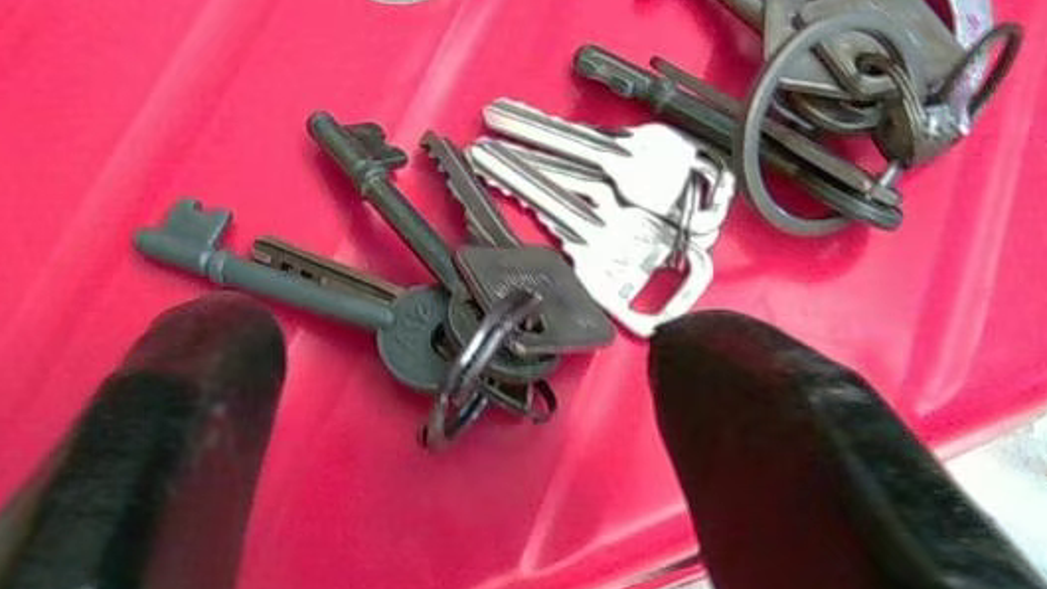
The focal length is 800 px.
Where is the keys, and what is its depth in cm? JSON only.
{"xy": [587, 240], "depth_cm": 13.4}
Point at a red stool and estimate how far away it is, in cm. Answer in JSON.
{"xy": [34, 141], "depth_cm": 15.3}
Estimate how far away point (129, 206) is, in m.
0.148
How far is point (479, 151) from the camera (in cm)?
14.2
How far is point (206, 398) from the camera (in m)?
0.072
